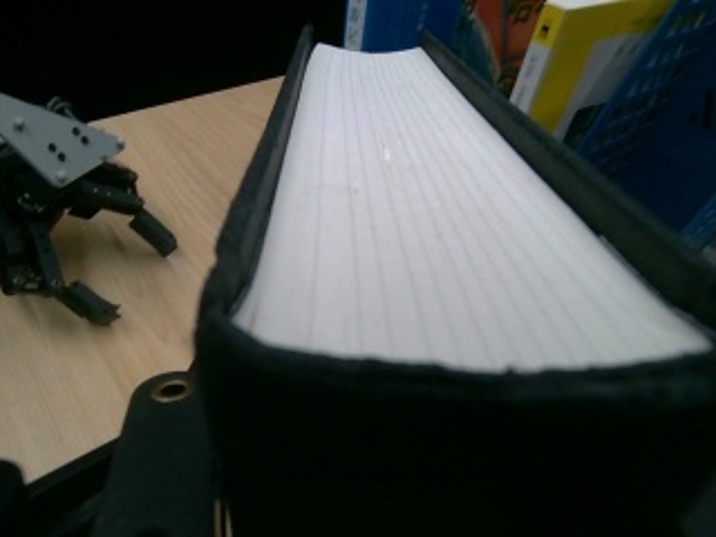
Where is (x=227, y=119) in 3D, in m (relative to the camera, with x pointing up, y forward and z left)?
(0.174, 0.561, 0.153)

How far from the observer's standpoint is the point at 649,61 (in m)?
0.31

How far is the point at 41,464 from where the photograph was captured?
0.27m

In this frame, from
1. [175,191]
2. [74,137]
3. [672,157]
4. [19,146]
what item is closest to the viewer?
[19,146]

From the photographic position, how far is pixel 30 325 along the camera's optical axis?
13.19 inches

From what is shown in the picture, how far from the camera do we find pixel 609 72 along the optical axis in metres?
0.31

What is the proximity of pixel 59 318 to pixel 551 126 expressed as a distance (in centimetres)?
36.6

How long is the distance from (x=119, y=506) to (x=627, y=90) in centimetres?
36.1

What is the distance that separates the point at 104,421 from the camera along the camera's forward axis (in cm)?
29.5

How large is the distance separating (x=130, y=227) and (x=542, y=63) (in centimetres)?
31.5

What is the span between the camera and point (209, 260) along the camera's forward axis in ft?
1.32

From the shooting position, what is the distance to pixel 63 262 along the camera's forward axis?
379mm

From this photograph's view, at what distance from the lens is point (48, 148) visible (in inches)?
10.70

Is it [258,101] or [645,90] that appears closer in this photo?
[645,90]

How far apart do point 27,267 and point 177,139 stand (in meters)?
0.26

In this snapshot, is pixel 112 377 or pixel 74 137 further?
pixel 112 377

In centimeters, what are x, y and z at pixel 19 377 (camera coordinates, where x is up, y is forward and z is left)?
(-7.1, 30.7, 22.3)

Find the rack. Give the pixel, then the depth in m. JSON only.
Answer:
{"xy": [712, 121], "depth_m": 0.370}
